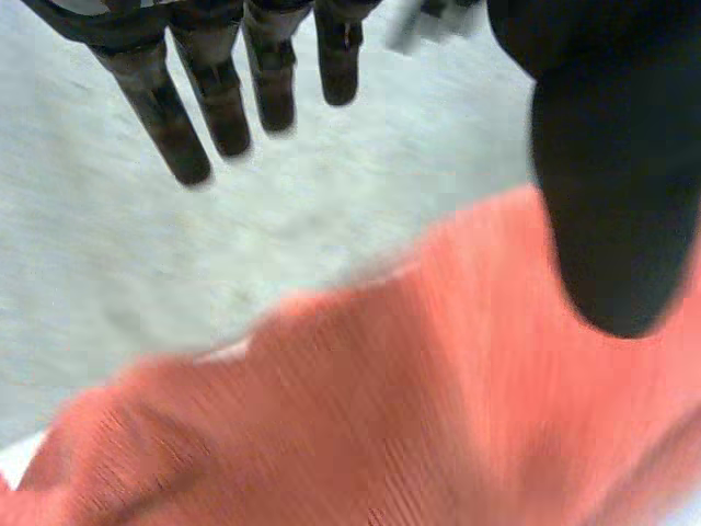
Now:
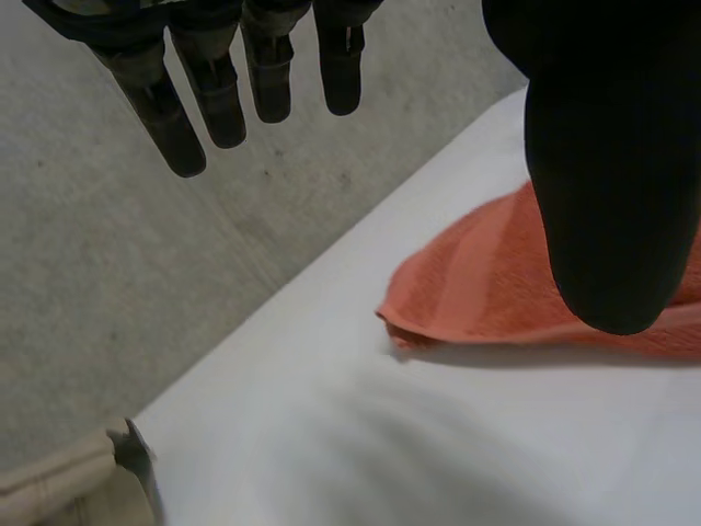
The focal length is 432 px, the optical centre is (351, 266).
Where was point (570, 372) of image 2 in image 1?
out of view
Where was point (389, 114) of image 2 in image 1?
[308, 250]
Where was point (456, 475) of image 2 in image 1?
out of view
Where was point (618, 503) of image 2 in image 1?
out of view
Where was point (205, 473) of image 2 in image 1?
out of view
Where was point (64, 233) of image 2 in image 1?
out of view
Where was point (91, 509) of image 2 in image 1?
out of view
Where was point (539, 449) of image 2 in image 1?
out of view
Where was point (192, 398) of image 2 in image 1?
out of view
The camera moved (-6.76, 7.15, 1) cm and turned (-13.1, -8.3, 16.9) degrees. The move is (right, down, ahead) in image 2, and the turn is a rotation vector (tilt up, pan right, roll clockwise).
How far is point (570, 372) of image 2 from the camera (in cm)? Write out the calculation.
In image 1: out of view, so can't triangulate
Estimated depth: about 22.5 cm
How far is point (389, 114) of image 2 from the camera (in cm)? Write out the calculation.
In image 1: (308, 250)
Lens distortion: small
Without the rotation = (308, 250) rotated by (13.1, 8.3, -16.9) degrees = (352, 155)
Shift in y = 155 - 114 = 41 px
Pixels from centre = 155 - 266 = -111 px
Depth = (focal length * move down - pixels from centre * move ahead) / shift = (432 * 7.15 - (-111) * 1) / 41 = (3088.8 - (-111)) / 41 = 3199.8 / 41 = 78.0 cm
